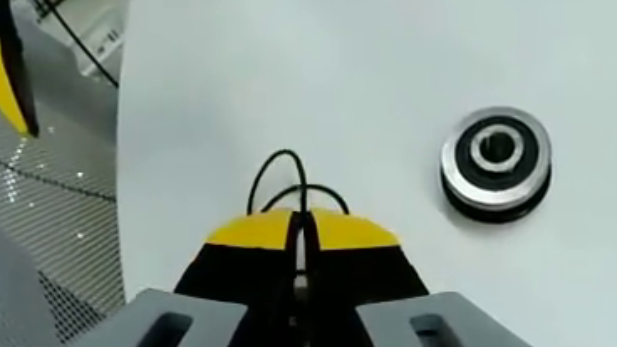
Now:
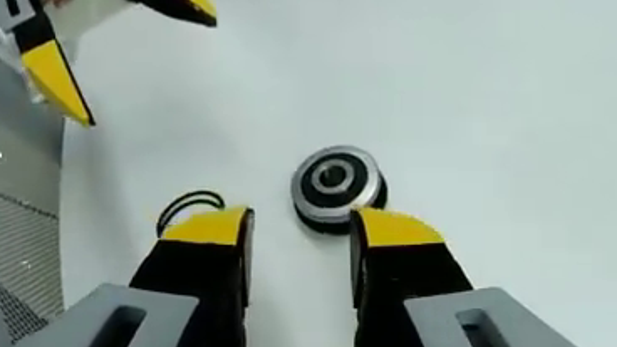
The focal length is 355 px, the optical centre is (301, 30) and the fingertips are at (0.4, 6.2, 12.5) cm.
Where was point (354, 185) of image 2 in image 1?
[519, 158]
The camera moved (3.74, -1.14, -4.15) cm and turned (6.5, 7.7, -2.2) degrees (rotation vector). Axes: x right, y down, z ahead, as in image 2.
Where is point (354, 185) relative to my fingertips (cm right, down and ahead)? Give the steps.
Match in image 1: (519, 158)
Lens distortion: too large to triangulate
Depth ≈ 14.5 cm
Right of the camera ≈ 2.3 cm
Down from the camera ≈ 6.8 cm
From the fingertips = (right, down, depth) - fingertips = (2.3, 6.8, 14.5) - (0.4, 6.2, 12.5) = (1.9, 0.6, 2.0) cm
Would closing now pinch that exact spot? no
